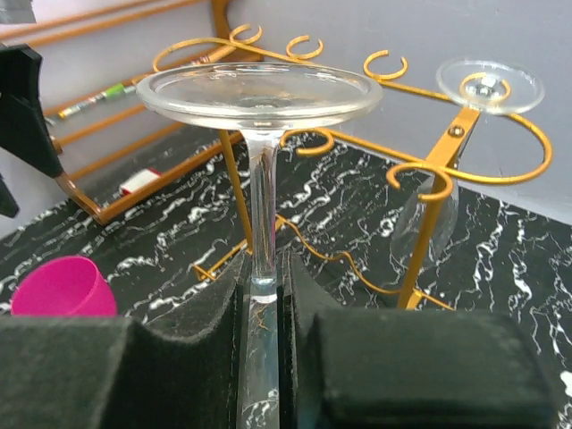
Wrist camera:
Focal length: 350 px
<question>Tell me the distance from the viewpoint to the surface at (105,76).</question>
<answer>Roughly 708 mm.</answer>
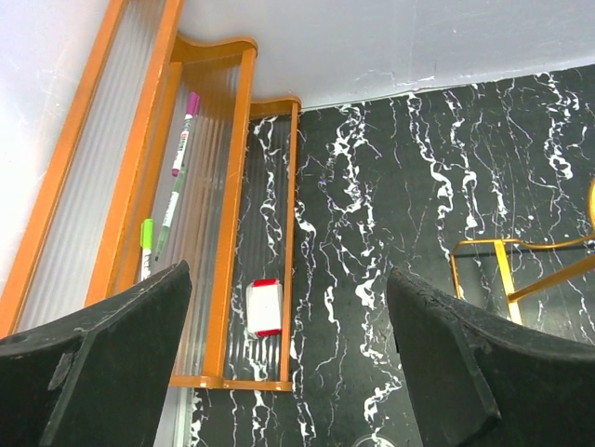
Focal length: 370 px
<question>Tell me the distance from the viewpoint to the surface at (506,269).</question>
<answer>Roughly 450 mm.</answer>
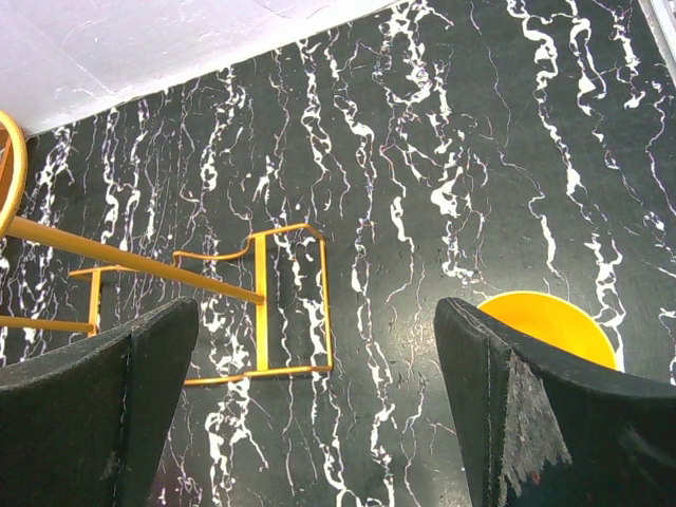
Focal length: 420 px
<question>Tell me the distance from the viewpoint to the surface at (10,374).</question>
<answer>Roughly 76 mm.</answer>
